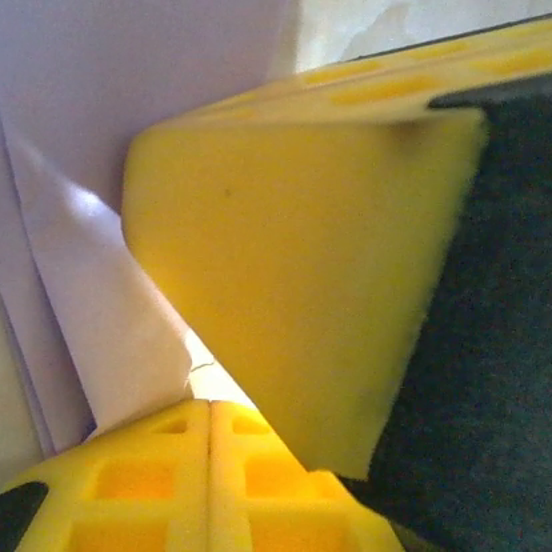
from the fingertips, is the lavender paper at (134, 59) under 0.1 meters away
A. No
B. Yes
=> B
